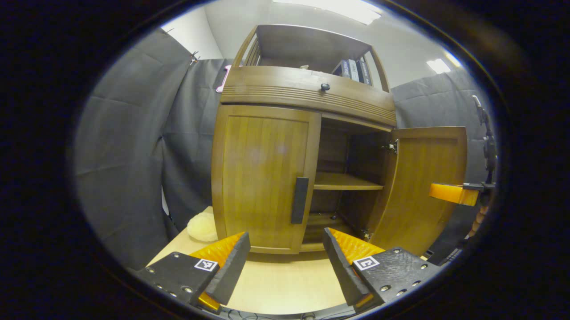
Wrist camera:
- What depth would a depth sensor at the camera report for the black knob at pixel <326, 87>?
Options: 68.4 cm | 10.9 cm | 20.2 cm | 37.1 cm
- 37.1 cm
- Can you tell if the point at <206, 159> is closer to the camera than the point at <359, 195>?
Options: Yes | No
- No
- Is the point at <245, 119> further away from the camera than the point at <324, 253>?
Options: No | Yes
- No
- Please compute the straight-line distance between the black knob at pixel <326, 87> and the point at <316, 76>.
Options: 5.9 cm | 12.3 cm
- 5.9 cm
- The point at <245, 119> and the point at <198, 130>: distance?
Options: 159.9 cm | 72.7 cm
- 72.7 cm
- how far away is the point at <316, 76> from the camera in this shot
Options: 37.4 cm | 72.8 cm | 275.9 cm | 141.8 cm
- 37.4 cm
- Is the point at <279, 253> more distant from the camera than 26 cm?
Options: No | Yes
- Yes
